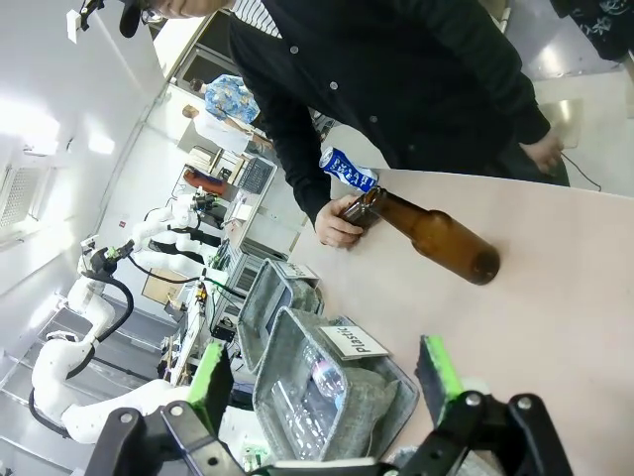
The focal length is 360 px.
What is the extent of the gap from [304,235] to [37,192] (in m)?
3.05

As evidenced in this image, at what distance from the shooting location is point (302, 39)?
1.833ft

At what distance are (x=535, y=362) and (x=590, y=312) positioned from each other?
78 mm

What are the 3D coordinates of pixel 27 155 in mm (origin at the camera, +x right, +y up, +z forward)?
(-2361, 735, 2159)

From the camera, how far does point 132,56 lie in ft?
10.64

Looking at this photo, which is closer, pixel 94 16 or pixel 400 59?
pixel 400 59

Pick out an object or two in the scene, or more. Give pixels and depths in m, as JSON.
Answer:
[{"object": "can", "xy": [349, 169], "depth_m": 0.760}]

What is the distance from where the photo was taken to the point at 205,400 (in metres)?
0.11

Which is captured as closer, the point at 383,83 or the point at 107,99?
the point at 383,83

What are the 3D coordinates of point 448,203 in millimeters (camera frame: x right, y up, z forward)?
(207, 66, 539)

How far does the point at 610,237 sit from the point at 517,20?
2357mm

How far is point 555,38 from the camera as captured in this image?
1.45 m

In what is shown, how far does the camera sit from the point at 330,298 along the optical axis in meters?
0.75

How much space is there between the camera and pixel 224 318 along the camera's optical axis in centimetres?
251.6

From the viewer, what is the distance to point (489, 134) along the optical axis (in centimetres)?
64.0

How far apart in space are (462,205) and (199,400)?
0.49 meters

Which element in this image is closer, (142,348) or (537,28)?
(537,28)

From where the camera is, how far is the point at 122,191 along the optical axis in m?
5.12
